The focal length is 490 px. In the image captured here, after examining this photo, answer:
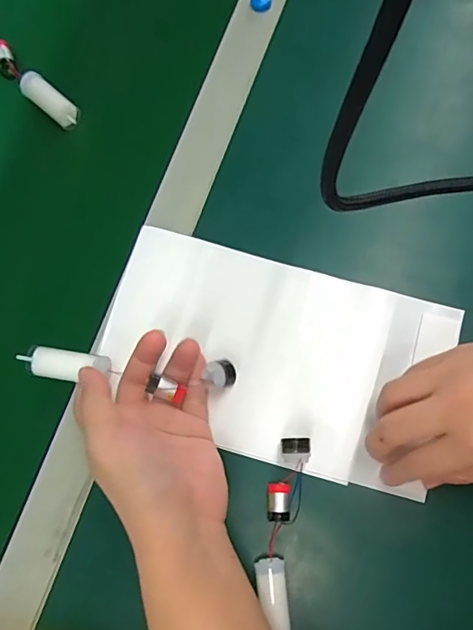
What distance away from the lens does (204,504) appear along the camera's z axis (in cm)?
28.5

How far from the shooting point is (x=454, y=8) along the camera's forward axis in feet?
1.561

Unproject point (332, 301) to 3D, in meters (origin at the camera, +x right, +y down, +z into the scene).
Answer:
(0.075, -0.007, 0.382)

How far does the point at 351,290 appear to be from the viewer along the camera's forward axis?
38.3 centimetres

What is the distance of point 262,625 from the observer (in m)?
0.257

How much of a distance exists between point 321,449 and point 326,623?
0.393ft

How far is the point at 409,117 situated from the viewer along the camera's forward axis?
44.5 cm

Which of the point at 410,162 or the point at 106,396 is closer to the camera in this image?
the point at 106,396

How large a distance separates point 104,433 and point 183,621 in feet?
0.375

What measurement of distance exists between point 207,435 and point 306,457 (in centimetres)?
7.2

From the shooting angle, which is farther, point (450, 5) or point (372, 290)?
point (450, 5)

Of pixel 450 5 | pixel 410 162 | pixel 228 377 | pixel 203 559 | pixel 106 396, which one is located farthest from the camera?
pixel 450 5

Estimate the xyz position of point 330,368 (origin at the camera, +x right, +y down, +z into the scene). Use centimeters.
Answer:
(7.2, 4.4, 36.9)

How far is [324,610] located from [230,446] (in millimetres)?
132

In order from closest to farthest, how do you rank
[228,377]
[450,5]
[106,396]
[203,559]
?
[203,559], [106,396], [228,377], [450,5]

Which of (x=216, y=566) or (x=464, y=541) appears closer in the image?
(x=216, y=566)

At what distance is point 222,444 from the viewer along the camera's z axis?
1.157 ft

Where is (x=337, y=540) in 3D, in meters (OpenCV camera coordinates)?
(0.073, 0.165, 0.329)

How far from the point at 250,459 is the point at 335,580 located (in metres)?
0.105

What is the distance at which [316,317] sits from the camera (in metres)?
0.380

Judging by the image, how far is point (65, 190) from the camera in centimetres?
48.3

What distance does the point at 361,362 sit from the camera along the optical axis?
0.369m

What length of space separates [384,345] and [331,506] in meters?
0.129
